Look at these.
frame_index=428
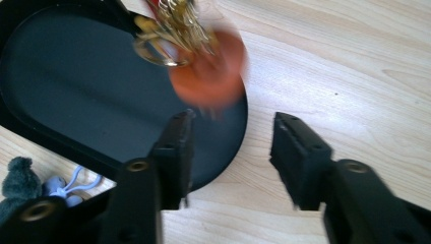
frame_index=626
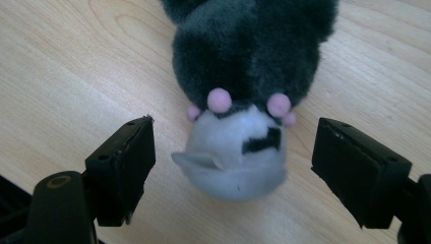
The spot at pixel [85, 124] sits 0.15 m from the camera.
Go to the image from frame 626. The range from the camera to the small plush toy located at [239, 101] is 0.10 m.
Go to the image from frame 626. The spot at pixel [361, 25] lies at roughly 0.13 m from the camera.
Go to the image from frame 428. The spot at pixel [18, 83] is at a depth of 0.25 m.
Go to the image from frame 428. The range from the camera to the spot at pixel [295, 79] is 0.23 m.
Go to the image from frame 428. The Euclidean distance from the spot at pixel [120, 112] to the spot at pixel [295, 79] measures 0.19 m.
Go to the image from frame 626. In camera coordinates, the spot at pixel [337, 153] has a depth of 0.08 m.
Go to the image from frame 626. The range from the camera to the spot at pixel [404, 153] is 0.14 m.
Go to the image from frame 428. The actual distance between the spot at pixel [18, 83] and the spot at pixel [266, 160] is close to 0.29 m.
